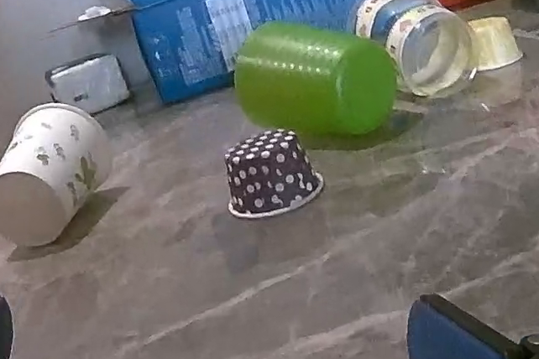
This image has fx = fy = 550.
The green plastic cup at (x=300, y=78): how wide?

64 mm

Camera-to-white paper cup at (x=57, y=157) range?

344 mm

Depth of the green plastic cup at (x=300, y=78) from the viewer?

329 mm

